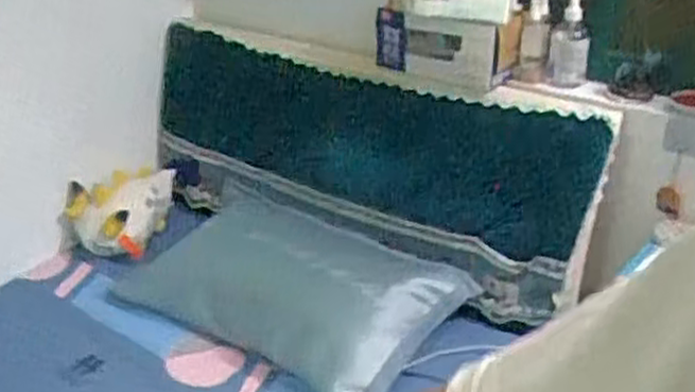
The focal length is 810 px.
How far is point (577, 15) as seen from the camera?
1.736m

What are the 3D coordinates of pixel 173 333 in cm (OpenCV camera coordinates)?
(-42.6, 33.5, 198.1)

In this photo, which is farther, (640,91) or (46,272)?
(46,272)

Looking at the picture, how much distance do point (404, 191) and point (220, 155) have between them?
592 millimetres

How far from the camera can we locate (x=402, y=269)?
1.843 m

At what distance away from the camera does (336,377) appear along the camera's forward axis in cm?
167.5

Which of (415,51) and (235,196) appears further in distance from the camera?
(235,196)

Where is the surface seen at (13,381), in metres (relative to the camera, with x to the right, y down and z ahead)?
(-0.743, 0.414, 1.777)

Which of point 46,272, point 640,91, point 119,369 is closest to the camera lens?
point 640,91

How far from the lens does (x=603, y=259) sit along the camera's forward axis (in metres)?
1.723

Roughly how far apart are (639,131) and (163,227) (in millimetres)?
1213

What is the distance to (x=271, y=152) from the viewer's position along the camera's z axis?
6.834 feet

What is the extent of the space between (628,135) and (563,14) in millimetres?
312

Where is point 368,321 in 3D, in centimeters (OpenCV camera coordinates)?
(4.3, 26.3, 173.5)

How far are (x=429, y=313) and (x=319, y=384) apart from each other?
0.285 metres

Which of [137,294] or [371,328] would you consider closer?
[371,328]

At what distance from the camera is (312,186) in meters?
2.063

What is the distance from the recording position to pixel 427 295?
1.800m

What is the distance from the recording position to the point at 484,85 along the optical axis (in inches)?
69.03

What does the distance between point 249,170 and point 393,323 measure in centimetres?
65.7

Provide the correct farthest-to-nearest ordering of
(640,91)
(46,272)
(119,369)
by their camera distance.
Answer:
(46,272), (119,369), (640,91)

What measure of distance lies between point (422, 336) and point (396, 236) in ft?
0.901

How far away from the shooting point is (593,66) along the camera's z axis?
175.2 cm
